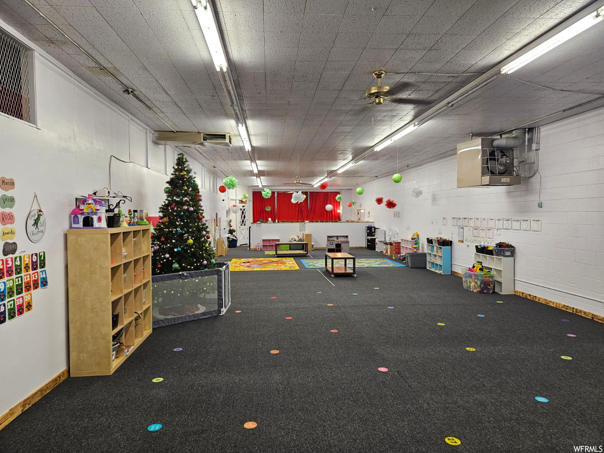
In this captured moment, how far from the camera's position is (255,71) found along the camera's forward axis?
3.79 metres

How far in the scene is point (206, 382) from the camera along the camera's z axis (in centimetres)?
323

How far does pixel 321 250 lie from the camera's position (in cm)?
1529

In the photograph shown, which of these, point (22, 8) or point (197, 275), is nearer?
point (22, 8)

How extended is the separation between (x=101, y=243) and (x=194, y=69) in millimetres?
2126

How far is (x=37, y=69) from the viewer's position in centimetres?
311

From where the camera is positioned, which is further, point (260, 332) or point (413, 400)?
point (260, 332)

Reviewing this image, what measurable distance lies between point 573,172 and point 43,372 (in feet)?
24.9

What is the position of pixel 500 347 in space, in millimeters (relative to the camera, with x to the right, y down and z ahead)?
(2421, 1471, 4074)

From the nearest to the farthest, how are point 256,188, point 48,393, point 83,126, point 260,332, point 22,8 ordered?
point 22,8 → point 48,393 → point 83,126 → point 260,332 → point 256,188

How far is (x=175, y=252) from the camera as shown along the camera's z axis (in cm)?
518

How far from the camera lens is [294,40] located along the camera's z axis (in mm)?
3119

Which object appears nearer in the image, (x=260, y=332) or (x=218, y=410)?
(x=218, y=410)

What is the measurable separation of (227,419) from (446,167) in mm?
8735

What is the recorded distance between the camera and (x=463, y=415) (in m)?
2.69

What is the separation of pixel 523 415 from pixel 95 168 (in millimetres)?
5118

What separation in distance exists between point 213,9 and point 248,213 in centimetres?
1772

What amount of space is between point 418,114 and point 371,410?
452 centimetres

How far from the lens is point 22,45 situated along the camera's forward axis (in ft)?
9.82

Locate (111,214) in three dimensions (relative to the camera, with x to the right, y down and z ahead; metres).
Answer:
(-2.13, -0.13, 3.73)

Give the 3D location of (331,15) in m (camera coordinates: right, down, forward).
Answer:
(0.24, -1.73, 2.73)

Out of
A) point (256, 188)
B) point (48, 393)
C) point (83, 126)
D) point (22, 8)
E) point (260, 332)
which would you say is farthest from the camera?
point (256, 188)

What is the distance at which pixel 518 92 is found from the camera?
4.39 meters
